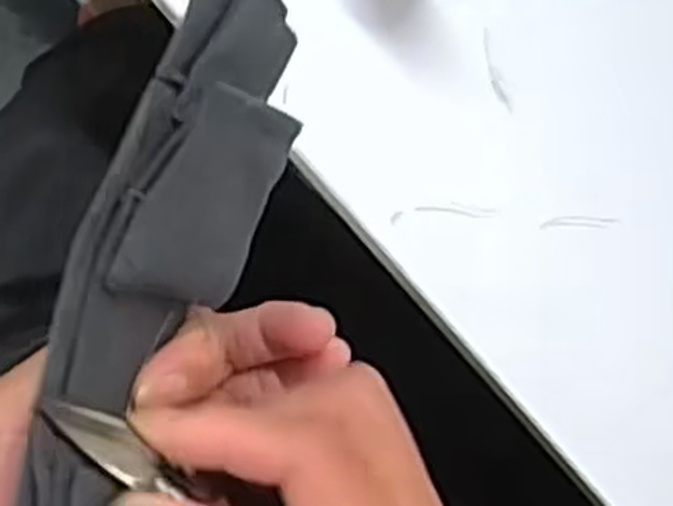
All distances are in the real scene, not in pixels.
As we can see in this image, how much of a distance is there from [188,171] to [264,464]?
0.07 meters

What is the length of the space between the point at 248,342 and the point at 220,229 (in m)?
0.06

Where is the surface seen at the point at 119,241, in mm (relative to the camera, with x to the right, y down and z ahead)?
(-49, -3, 234)

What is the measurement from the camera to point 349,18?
0.36m

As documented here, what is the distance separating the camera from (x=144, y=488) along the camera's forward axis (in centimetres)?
24.2

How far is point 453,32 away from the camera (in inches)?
14.64

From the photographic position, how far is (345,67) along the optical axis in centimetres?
36.3

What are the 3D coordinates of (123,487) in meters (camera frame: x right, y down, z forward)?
(-0.049, 0.054, 0.239)

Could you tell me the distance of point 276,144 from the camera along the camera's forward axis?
10.23 inches

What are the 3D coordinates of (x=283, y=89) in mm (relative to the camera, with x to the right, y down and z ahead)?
(-19, -56, 359)

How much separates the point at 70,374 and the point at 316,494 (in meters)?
0.06

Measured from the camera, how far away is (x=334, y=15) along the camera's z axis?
0.36 meters

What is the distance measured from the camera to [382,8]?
1.206 feet

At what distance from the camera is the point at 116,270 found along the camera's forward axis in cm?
23.5

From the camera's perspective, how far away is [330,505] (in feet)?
0.75
